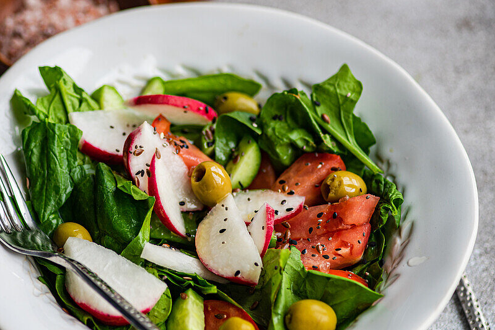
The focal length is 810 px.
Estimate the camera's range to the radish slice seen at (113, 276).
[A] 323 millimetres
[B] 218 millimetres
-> A
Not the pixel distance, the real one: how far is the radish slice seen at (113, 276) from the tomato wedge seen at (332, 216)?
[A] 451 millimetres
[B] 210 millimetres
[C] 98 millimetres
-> C
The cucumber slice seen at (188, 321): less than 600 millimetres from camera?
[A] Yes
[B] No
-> A
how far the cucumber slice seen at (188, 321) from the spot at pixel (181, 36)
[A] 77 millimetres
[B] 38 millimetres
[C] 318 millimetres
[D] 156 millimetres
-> D
